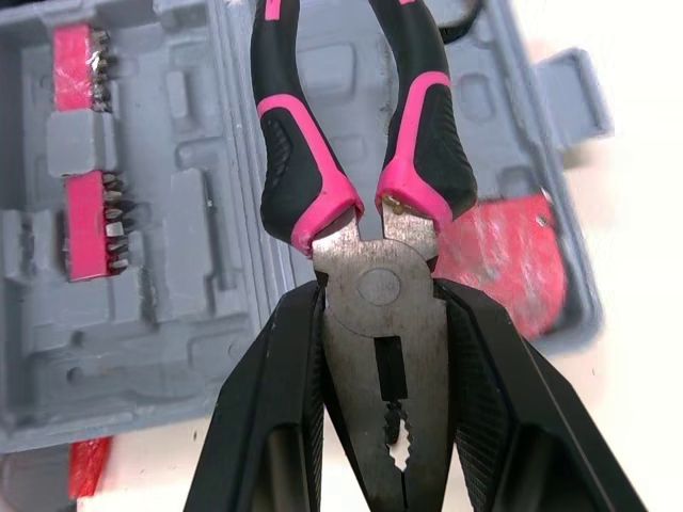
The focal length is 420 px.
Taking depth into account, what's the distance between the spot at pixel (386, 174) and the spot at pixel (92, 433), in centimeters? Just about 15.1 centimeters.
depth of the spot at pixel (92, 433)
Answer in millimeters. The spot at pixel (92, 433) sits about 155 millimeters away.
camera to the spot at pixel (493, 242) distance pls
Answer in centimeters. Close to 15.9 centimeters.
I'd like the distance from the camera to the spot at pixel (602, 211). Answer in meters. The depth is 0.170 meters.
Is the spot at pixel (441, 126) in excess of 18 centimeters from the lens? nope
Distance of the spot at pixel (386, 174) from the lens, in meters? 0.081 meters.
